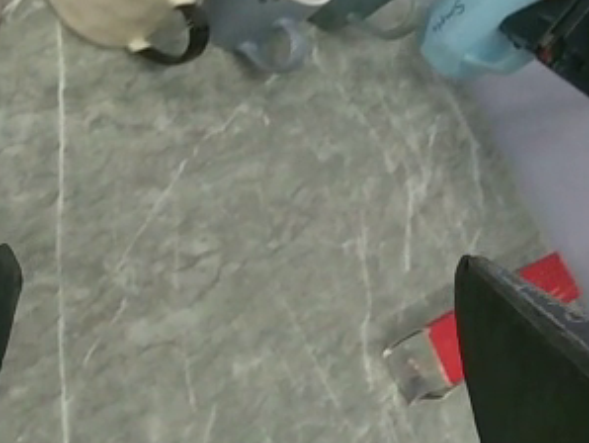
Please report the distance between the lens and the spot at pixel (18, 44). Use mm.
455 mm

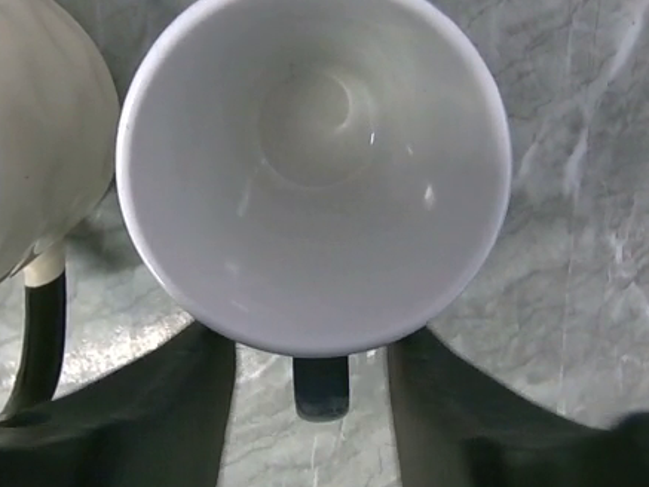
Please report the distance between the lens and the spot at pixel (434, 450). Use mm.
79 mm

